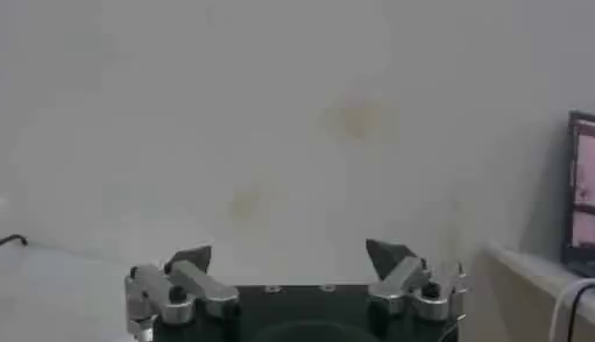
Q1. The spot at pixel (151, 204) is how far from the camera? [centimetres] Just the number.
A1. 63

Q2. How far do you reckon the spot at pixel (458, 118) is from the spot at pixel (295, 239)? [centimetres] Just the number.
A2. 34

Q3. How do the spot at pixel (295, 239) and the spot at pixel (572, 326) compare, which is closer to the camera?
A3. spot at pixel (572, 326)

